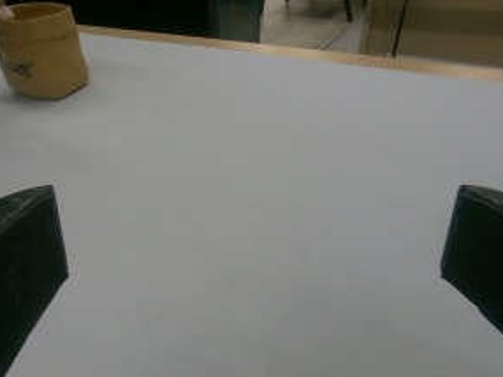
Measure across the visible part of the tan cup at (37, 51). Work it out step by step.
True size ≈ 7.8 cm
Edges: (1, 61), (77, 41)
Size in the image = √((77 - 1)² + (61 - 41)²) = 79 px
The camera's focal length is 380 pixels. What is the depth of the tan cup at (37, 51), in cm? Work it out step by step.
Distance from the camera = focal length · true size / size in the image = 380 · 7.8 / 79 = 37.5 cm
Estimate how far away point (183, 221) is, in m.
0.235
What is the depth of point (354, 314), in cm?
17.6
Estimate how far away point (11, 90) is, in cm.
41.8
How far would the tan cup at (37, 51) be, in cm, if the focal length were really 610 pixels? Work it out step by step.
Distance from the camera = focal length · true size / size in the image = 610 · 7.8 / 79 = 60.2 cm
